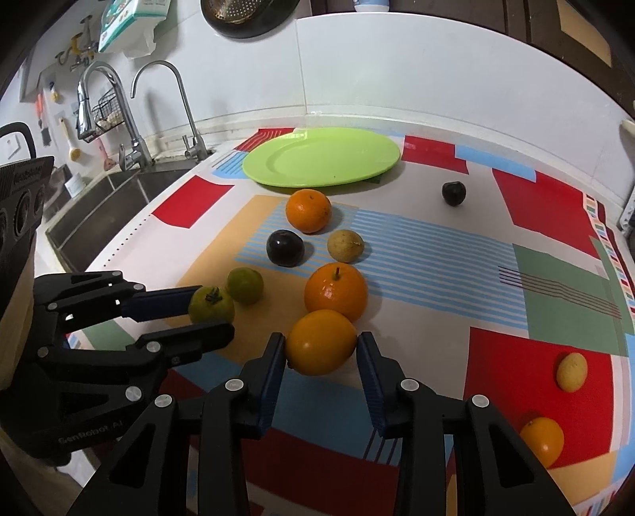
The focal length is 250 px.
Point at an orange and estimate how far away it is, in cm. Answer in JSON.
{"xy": [322, 339], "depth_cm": 10.7}
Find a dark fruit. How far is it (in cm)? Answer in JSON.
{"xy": [285, 248], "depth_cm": 18.5}
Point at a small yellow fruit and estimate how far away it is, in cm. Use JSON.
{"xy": [345, 244], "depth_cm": 18.0}
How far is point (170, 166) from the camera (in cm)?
49.0
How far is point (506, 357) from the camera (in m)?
0.127
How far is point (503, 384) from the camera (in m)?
0.115
